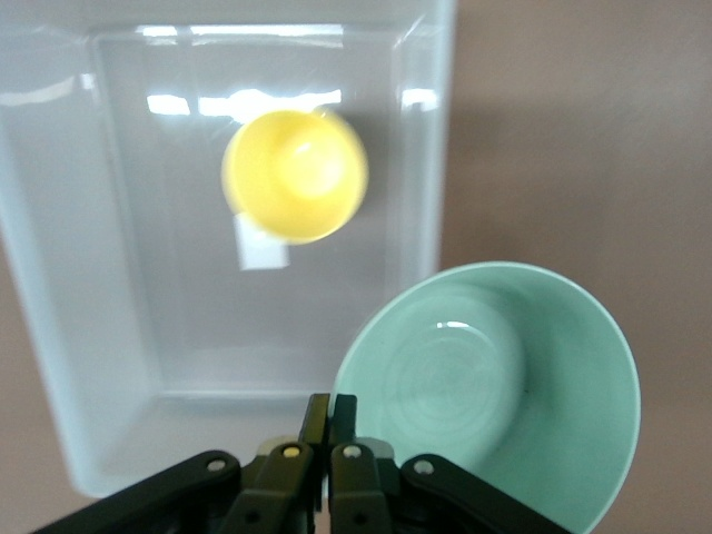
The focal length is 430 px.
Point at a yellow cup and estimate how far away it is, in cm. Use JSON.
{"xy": [295, 167], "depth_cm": 32.1}
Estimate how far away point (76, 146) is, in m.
0.294
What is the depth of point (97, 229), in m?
0.317
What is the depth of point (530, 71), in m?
0.304
